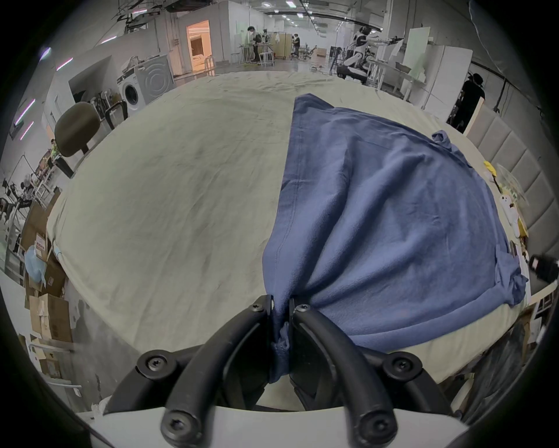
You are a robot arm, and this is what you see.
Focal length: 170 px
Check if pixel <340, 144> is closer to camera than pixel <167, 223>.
no
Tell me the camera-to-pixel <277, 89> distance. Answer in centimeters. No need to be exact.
41 cm
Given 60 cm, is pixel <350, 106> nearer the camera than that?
yes
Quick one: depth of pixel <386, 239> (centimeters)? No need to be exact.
15 cm
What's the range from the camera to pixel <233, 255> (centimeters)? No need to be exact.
15 cm
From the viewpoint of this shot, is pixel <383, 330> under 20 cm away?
yes
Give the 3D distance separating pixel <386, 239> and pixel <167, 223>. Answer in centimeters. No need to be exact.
24 cm
